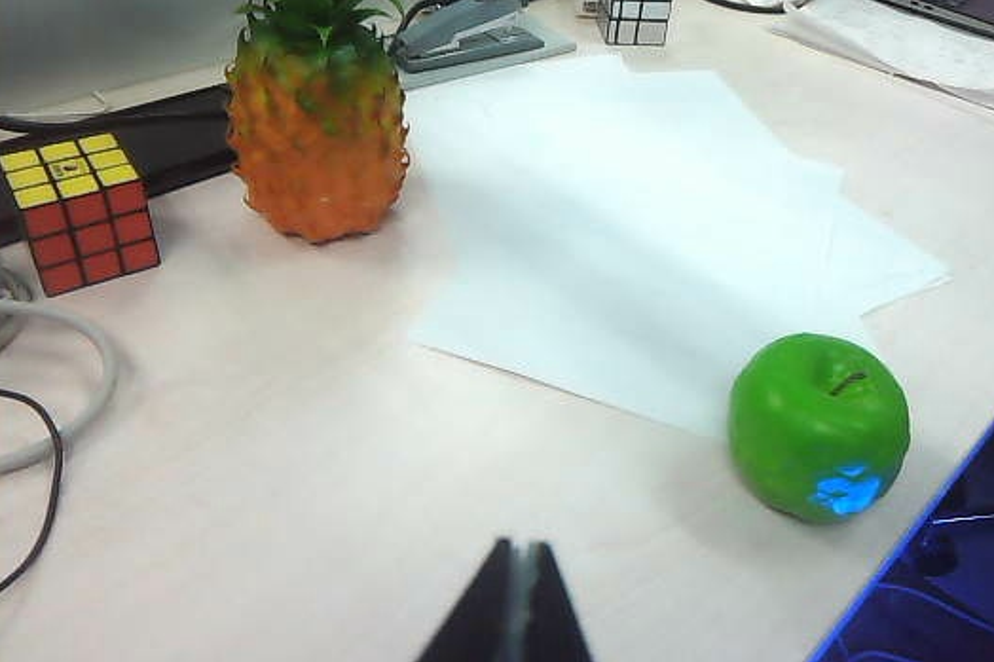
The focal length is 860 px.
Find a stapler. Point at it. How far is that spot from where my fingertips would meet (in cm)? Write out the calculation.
Where the fingertips would meet: pixel (522, 556), depth ≈ 9.5 cm
Stapler: pixel (465, 33), depth ≈ 72.9 cm
Forward = object depth - fingertip depth = 72.9 - 9.5 = 63.4 cm
Right of the fingertips ≈ -11.0 cm
Down from the fingertips ≈ -18.9 cm
Total distance = √(forward² + right² + down²) = √(63.4² + (-11.0)² + (-18.9)²) = 67.1 cm
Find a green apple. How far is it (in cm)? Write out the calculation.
Pixel: (820, 418)
Opposite edges: (818, 334), (818, 522)
Size in pixels = 522 - 334 = 188 px
Real size ≈ 8.1 cm
Distance = focal length · real size / size in pixels = 860 · 8.1 / 188 = 37.1 cm
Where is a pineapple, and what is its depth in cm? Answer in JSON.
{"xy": [317, 128], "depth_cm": 46.8}
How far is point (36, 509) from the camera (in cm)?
35.6
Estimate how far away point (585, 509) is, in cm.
38.7
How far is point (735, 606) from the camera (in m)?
0.358
